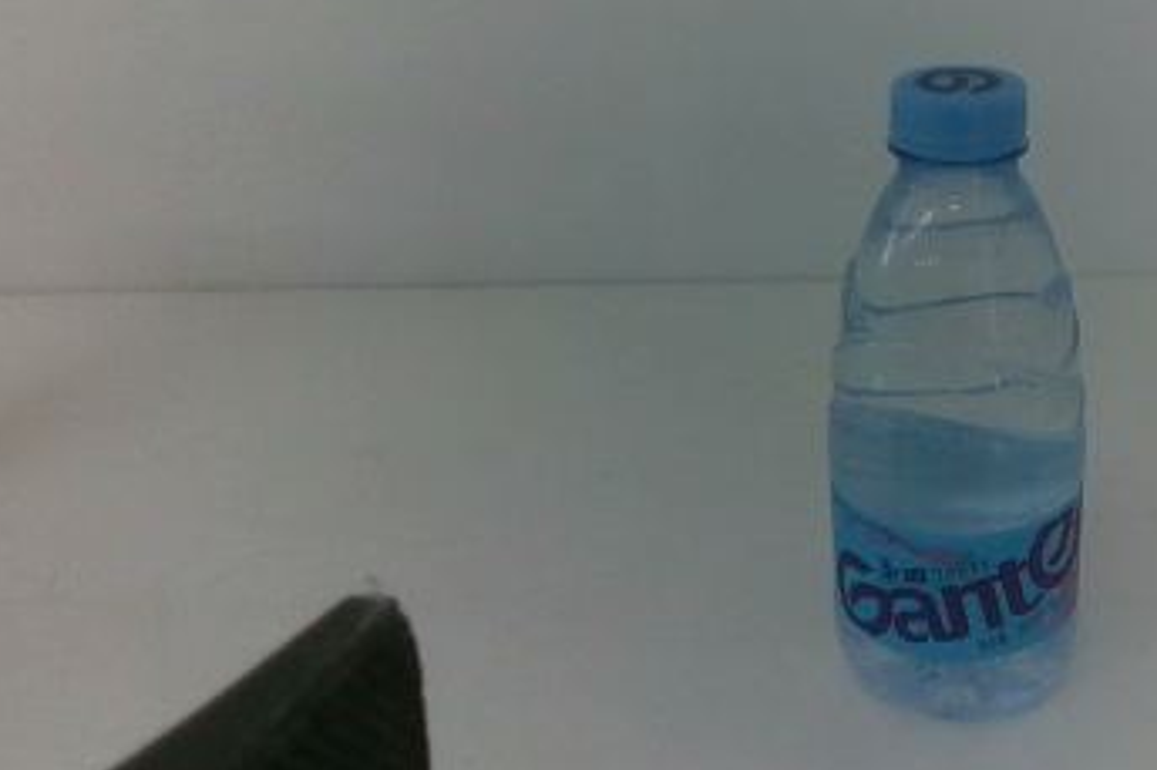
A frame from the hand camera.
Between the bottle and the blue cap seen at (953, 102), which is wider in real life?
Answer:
bottle
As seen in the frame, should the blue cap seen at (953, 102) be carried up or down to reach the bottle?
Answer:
down
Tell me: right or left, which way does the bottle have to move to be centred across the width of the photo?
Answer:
left
